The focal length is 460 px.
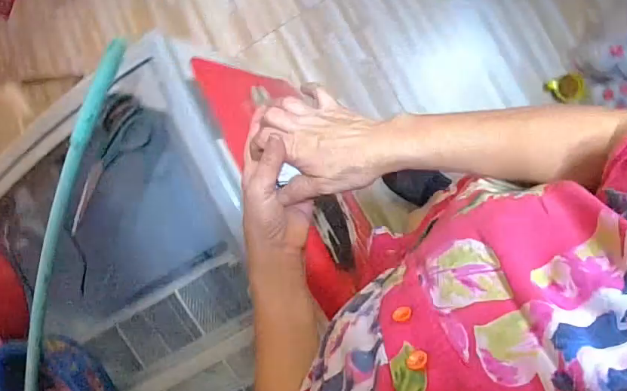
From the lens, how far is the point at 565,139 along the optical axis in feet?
1.00

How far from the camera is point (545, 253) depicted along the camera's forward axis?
228 mm

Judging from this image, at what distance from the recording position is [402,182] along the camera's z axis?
1.14 meters

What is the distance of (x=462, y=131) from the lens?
0.35 m

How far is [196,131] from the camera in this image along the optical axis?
557 millimetres

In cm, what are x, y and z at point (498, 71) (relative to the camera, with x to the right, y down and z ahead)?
(49.3, -34.0, 115.4)

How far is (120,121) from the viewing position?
0.55 metres

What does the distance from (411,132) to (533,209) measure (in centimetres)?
13.8

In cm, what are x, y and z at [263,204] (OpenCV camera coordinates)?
(-4.5, 0.9, 41.3)

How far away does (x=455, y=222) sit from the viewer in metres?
0.31

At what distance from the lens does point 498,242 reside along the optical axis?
255mm

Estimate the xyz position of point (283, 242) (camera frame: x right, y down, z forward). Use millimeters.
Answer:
(-28, 42, 419)

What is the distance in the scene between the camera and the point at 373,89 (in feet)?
4.14

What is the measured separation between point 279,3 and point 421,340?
3.872ft
